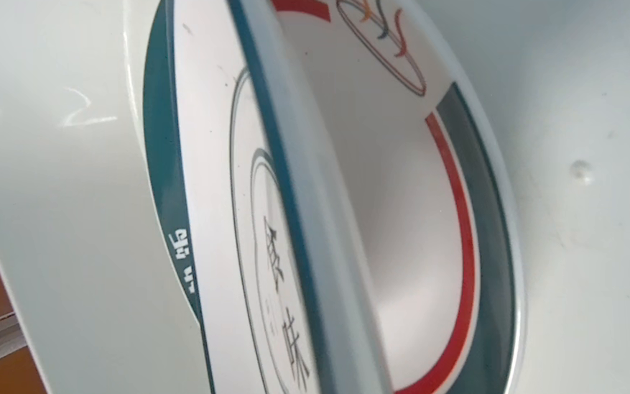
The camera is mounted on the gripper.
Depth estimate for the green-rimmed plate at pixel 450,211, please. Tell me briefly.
Looks like 0.124m.
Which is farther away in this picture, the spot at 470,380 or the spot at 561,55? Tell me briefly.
The spot at 470,380 lies farther out.
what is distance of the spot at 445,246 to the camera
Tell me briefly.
It's roughly 0.130m from the lens.
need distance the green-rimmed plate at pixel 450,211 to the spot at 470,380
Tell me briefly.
They're about 0.051m apart.
